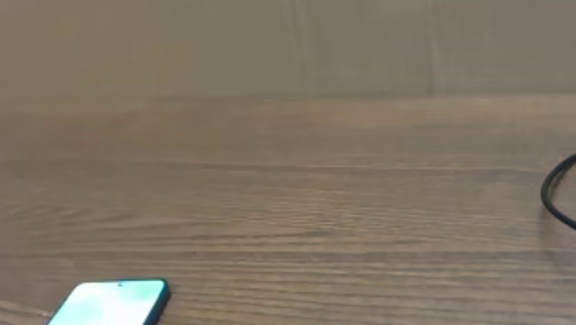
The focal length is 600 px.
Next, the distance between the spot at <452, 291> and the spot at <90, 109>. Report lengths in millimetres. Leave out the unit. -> 600
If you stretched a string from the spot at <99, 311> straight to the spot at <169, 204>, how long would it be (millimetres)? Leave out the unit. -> 145
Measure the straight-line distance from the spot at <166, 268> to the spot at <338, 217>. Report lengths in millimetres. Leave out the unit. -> 136
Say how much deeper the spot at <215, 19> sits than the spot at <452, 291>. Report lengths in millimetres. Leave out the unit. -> 339
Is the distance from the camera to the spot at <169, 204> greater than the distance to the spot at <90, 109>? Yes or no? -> no
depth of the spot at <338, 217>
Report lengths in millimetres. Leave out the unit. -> 465
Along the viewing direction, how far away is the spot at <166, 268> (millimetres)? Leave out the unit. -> 451
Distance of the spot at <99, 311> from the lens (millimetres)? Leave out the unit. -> 407
